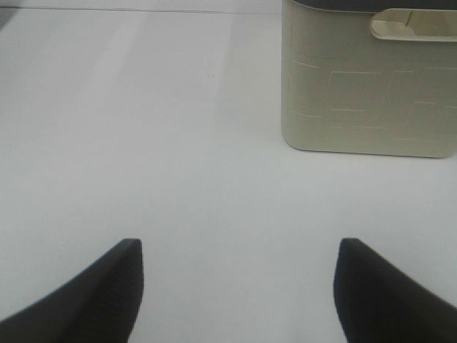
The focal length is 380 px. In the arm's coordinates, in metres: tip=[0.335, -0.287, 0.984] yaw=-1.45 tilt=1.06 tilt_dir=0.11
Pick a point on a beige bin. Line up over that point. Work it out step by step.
Beige bin: at (378, 91)
Spot straight below the gripper: below the image
Error right in the image ≈ 0.144 m
Error up in the image ≈ 0.242 m
Image right, in the arm's axes = (cos(yaw), sin(yaw)) = (cos(-1.45), sin(-1.45)) = (0.121, -0.993)
Image up, in the arm's axes = (-sin(yaw), cos(yaw)) = (0.993, 0.121)
Move = error right · image right + error up · image up = 0.144 · (0.121, -0.993) + 0.242 · (0.993, 0.121) = (0.258, -0.114) m
New position = tip + move = (0.335, -0.287) + (0.258, -0.114) = (0.593, -0.401) m
Length of the move = √(0.258² + (-0.114)²) = 0.282 m
Already lined up (within 0.02 m)? 0.282 ≥ 0.02, so no
